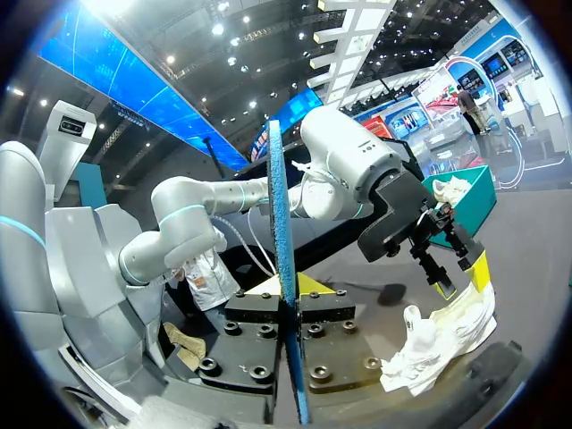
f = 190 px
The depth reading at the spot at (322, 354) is 0.06 metres.
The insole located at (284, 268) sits 0.10 metres from the camera.
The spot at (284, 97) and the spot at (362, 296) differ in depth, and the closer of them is the spot at (362, 296).
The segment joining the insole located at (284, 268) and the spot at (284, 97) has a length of 8.10 metres.
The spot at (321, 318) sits 0.07 metres from the camera.
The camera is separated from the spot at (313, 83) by 6.36 metres.
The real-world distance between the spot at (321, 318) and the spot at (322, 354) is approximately 0.02 metres.
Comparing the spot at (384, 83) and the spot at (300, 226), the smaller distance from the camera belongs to the spot at (300, 226).
